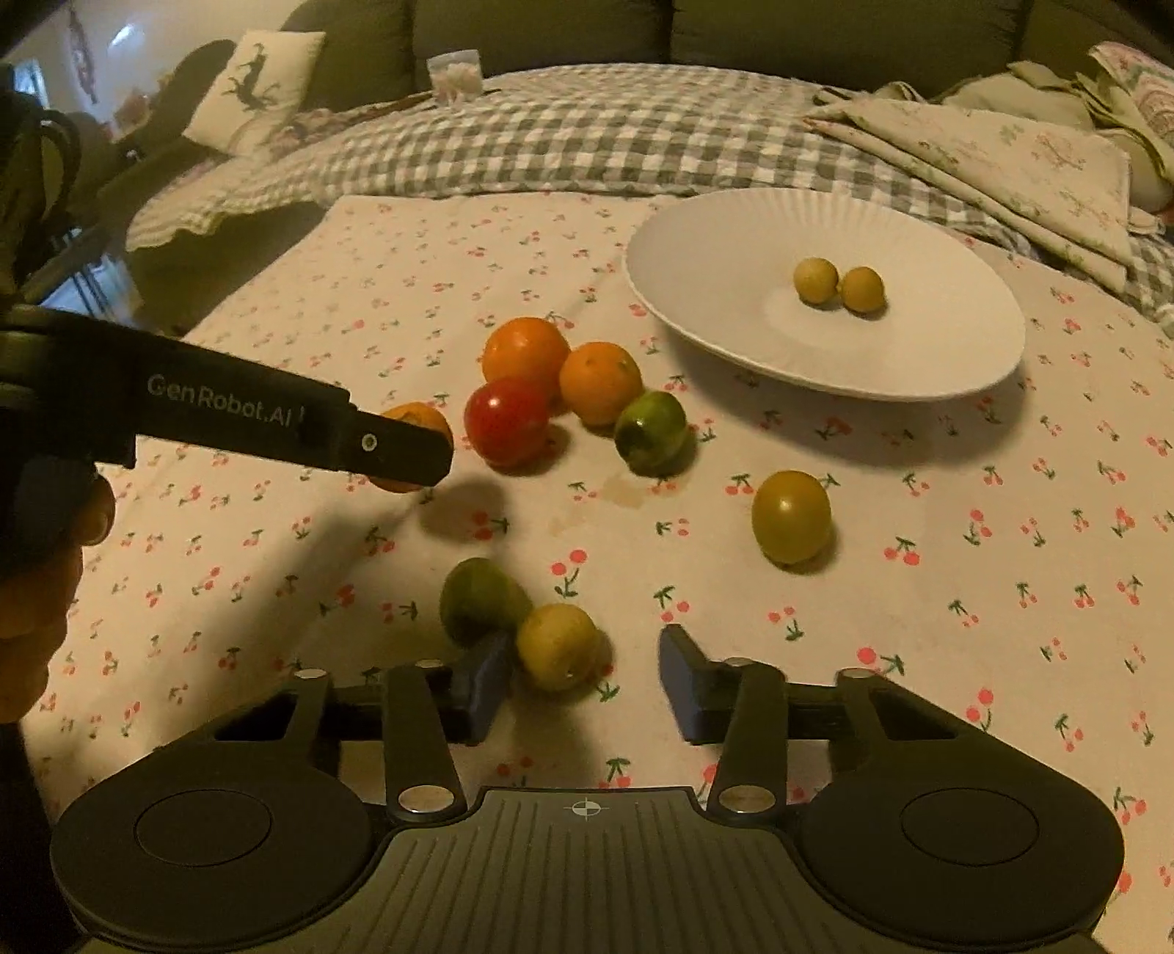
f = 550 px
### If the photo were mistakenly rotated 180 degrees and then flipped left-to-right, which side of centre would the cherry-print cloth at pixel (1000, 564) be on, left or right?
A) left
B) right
B) right

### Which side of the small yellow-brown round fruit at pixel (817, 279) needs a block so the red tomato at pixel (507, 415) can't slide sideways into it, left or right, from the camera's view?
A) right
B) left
B) left

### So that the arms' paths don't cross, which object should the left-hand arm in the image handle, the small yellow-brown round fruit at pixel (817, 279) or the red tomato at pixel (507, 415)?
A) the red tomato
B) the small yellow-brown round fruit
A) the red tomato

